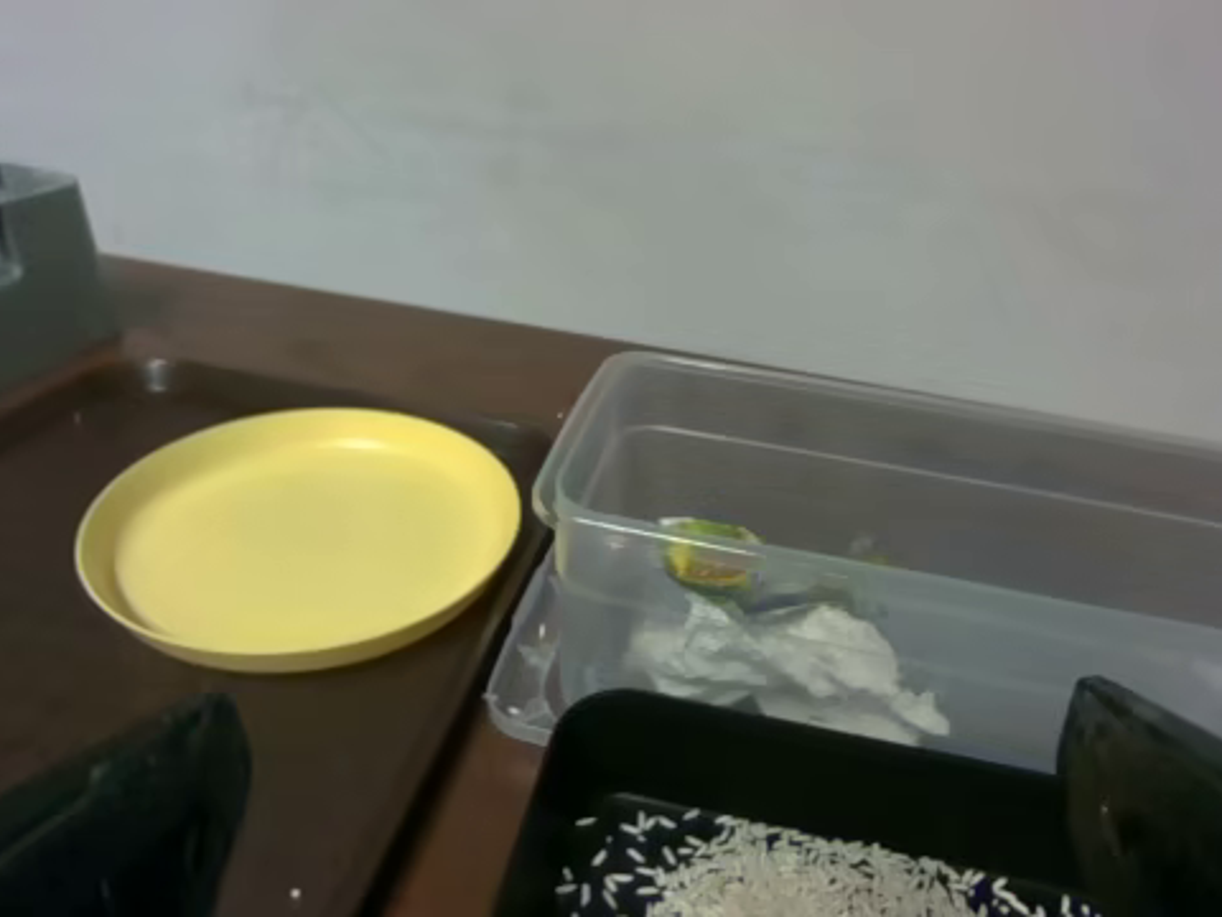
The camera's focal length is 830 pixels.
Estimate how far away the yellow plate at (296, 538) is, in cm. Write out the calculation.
Real span ≈ 18.0 cm
Edges: (77, 541), (512, 541)
Span in pixels = 512 − 77 = 435 px
Depth = focal length × real span ÷ span in pixels = 830 × 18.0 ÷ 435 = 34.3 cm
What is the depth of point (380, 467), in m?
0.433
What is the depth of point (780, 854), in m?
0.266
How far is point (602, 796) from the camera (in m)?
0.278
